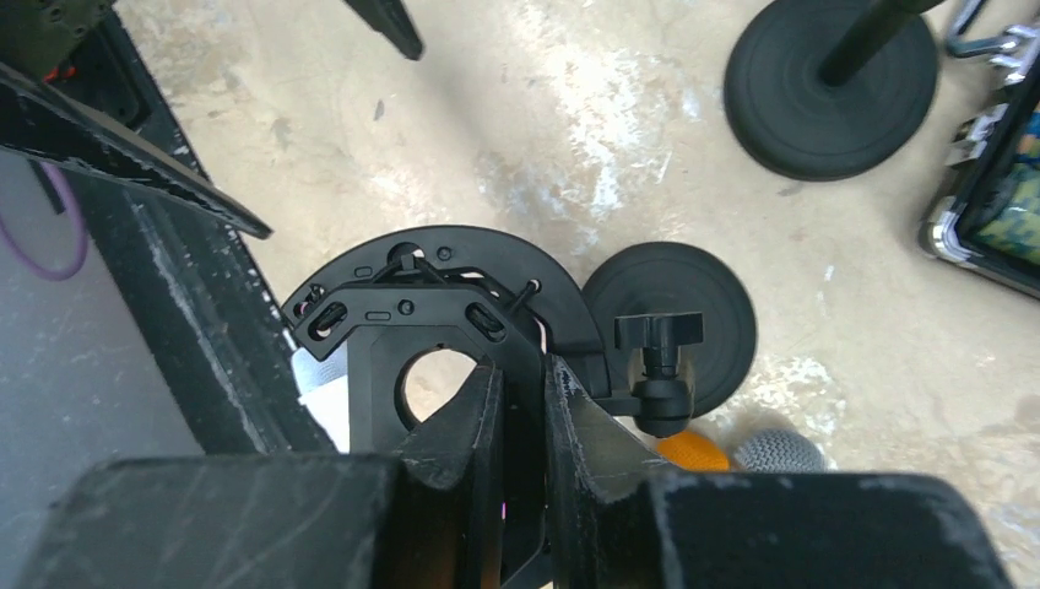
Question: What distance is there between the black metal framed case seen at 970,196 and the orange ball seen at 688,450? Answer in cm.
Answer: Somewhere around 19.0 cm.

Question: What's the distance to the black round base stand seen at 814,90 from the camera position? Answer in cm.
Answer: It's roughly 29.2 cm from the lens.

